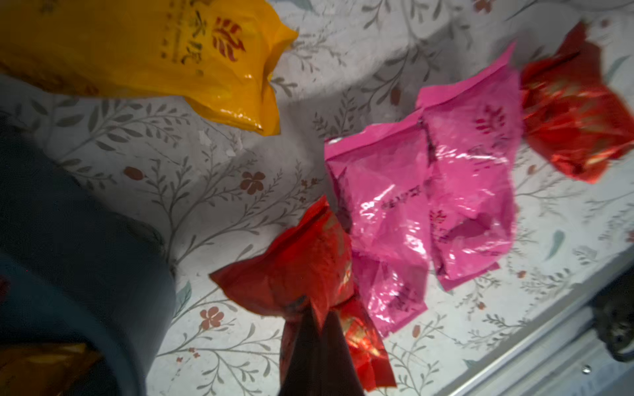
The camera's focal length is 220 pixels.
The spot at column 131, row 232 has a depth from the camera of 12 cm.
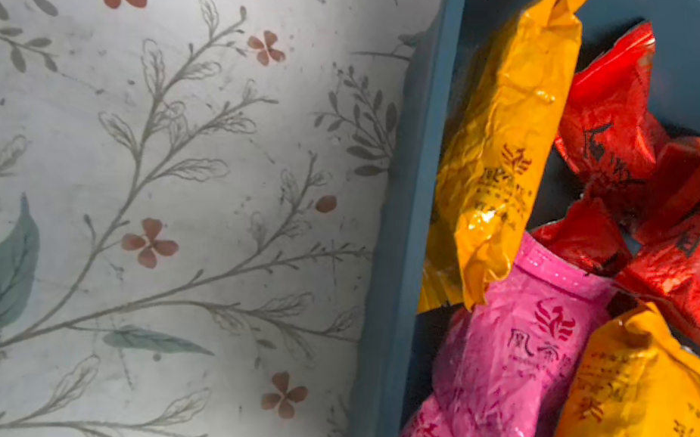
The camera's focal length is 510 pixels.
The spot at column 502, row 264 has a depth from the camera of 14 cm.
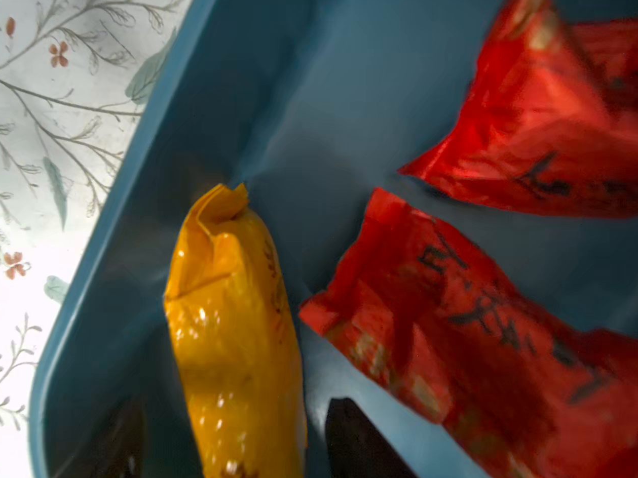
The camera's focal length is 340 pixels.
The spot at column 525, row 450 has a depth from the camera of 10 cm.
